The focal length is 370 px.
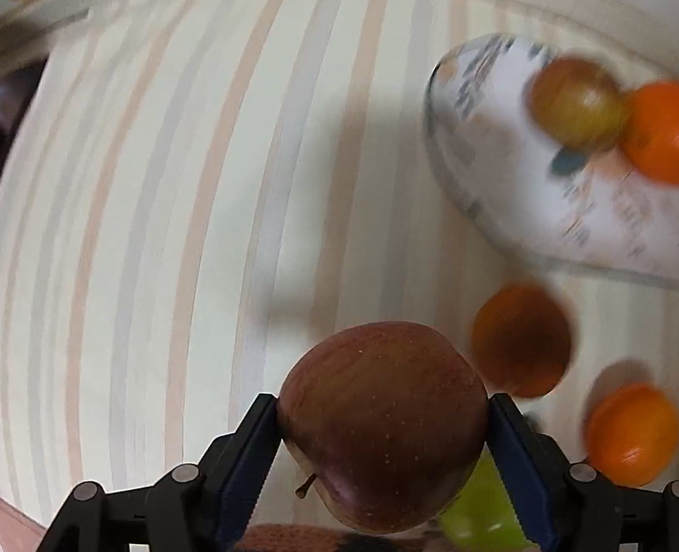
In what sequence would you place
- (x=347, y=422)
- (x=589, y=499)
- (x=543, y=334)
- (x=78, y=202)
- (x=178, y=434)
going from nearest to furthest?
(x=589, y=499) → (x=347, y=422) → (x=543, y=334) → (x=178, y=434) → (x=78, y=202)

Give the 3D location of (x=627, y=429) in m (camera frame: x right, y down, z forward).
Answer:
(0.148, 0.079, 0.137)

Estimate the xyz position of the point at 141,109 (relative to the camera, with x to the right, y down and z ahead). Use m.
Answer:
(-0.147, -0.122, 0.224)

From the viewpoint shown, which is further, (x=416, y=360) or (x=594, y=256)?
(x=594, y=256)

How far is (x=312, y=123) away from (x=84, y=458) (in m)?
0.266

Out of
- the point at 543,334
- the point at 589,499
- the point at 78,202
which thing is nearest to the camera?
the point at 589,499

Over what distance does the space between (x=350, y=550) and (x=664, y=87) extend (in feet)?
1.139

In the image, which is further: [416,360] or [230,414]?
[230,414]

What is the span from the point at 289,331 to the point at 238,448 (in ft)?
0.376

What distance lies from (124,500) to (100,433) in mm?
168

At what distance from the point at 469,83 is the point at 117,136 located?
0.809 ft

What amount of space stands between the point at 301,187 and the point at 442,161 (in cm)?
8.2

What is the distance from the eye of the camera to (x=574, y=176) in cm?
20.3

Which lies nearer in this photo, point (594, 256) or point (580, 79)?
point (580, 79)

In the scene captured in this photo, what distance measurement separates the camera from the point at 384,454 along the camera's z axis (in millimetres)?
83

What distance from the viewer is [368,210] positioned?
207mm

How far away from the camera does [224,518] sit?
63mm

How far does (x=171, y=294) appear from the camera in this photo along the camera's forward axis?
0.660 feet

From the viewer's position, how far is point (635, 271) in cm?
19.8

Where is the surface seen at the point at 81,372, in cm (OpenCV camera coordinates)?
(-17.1, 5.8, 19.4)

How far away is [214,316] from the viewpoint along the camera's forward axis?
0.198m

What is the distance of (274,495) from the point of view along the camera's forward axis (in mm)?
180

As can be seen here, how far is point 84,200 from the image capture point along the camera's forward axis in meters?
0.213
